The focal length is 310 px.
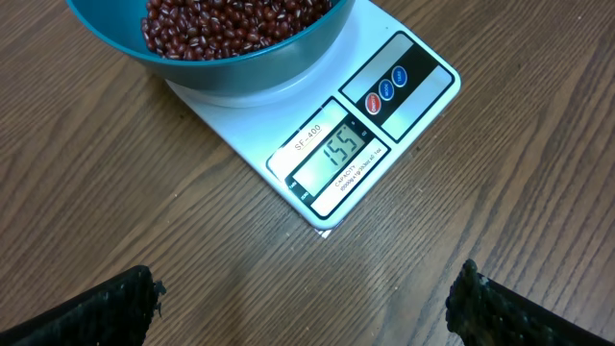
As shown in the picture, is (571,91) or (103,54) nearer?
(571,91)

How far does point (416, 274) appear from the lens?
0.206 meters

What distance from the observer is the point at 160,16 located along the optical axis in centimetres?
20.2

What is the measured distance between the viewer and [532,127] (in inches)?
8.96

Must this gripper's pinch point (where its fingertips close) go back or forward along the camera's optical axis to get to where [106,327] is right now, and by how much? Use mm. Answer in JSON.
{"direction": "back", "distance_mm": 21}

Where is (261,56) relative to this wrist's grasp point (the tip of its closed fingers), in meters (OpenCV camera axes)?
(-0.020, -0.086, 0.044)

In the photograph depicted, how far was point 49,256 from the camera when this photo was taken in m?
0.222

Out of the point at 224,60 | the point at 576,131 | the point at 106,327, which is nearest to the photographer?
the point at 106,327

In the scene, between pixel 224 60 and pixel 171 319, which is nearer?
pixel 224 60

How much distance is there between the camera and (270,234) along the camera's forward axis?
21.8cm

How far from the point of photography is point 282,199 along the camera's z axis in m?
0.224

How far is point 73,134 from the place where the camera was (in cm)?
24.5

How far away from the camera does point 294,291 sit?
0.681ft

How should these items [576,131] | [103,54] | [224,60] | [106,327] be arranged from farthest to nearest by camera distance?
[103,54], [576,131], [224,60], [106,327]

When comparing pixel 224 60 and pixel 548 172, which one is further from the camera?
pixel 548 172

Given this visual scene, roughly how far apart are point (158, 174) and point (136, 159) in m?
0.022

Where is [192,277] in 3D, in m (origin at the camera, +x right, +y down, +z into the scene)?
(-0.079, 0.071, 0.213)

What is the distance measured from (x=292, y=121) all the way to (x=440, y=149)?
0.359 feet

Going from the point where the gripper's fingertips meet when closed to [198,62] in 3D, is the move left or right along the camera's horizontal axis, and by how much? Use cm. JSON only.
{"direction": "left", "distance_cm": 4.8}

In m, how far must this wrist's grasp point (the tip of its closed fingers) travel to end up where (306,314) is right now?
0.123

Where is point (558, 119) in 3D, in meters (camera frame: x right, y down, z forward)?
(0.185, -0.040, 0.228)

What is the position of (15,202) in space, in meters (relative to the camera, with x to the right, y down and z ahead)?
(-0.221, 0.021, 0.233)

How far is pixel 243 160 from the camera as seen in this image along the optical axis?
0.232 m

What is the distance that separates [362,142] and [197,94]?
117mm

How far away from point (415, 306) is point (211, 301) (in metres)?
0.135

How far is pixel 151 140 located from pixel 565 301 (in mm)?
309

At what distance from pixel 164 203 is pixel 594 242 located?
29.7 centimetres
